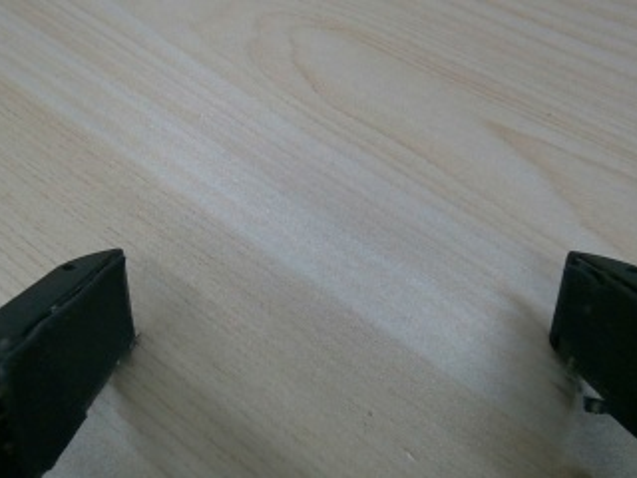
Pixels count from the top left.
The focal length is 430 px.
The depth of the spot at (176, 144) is 0.144 meters.
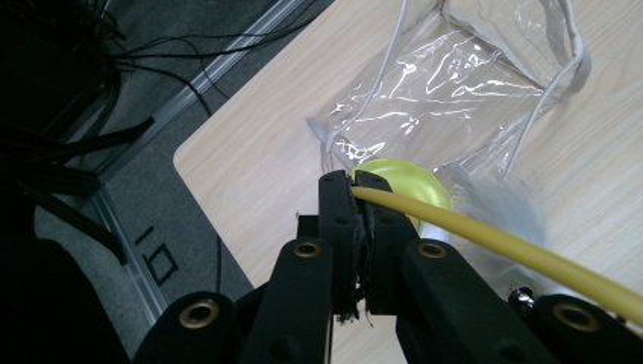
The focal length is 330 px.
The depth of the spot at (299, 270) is 0.068 meters.
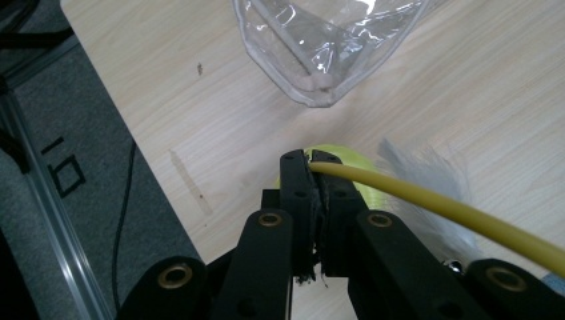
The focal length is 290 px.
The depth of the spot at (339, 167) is 0.103 meters.
